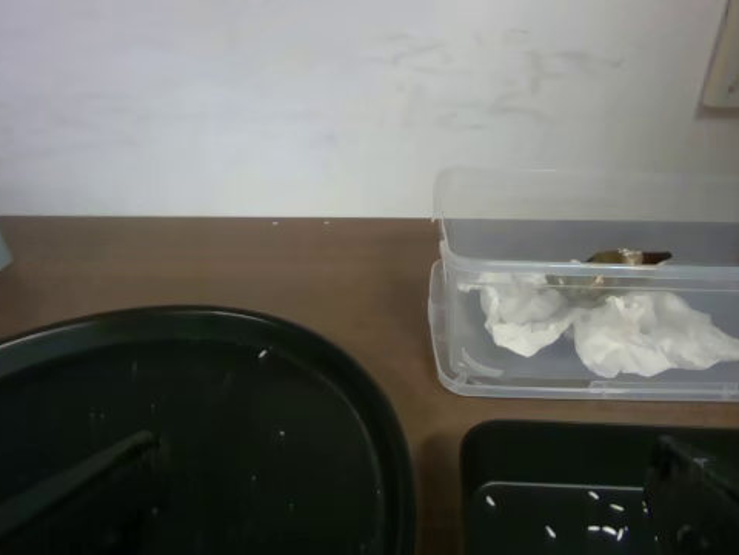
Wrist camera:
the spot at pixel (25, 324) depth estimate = 44.4 centimetres.
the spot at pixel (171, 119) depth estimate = 58.7 centimetres.
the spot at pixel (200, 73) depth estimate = 55.9 centimetres.
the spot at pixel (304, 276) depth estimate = 50.2 centimetres.
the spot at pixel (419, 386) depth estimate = 35.8 centimetres.
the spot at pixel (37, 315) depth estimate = 45.8 centimetres.
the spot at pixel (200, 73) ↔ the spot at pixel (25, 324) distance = 30.8 centimetres.
